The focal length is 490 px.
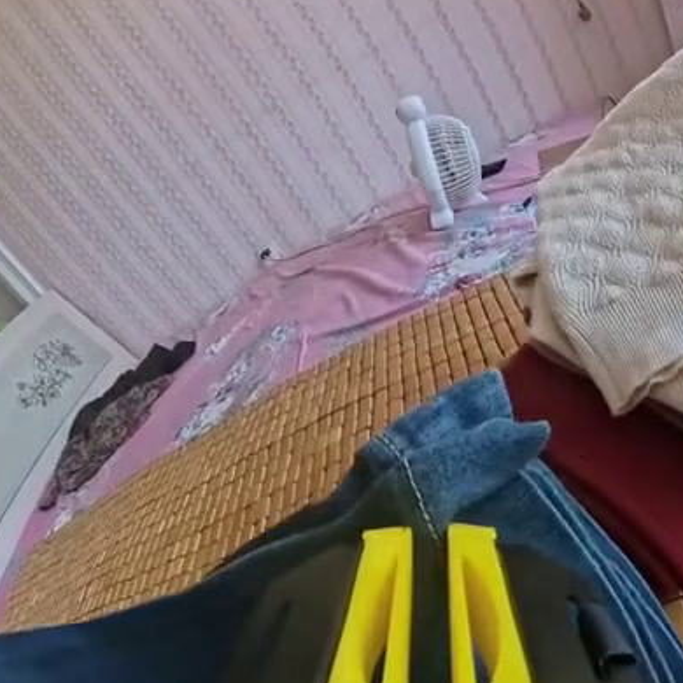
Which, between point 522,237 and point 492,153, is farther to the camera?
point 492,153

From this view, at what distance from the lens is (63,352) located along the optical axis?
214.4 cm

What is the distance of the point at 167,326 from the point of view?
2.398 metres

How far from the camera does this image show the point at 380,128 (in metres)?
1.916

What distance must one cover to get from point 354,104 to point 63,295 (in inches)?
61.82

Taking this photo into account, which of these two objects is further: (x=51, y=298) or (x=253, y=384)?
(x=51, y=298)

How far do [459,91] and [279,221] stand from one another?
0.871m

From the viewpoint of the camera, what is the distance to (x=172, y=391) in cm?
155.3

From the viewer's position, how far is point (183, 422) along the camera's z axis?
1.243 meters

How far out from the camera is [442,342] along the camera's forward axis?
77.6cm

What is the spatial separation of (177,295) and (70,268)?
554 mm

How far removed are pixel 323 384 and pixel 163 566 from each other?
1.366 ft

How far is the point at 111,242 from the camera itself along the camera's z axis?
220.5 cm

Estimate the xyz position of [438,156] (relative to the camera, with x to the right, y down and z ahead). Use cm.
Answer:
(21.3, -45.3, 117.9)

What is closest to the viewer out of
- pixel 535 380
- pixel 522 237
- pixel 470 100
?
pixel 535 380

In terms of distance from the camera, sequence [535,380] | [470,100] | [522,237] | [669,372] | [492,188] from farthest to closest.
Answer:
[470,100], [492,188], [522,237], [535,380], [669,372]

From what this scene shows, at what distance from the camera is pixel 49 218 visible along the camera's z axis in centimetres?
215.2

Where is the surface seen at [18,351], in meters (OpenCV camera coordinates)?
(-1.391, -0.065, 1.969)

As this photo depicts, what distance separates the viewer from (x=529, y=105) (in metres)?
1.779

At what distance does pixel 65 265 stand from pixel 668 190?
8.171ft

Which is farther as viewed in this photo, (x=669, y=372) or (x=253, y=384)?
(x=253, y=384)

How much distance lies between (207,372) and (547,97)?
1560 millimetres

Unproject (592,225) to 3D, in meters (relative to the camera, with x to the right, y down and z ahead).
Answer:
(0.180, -0.099, 0.348)
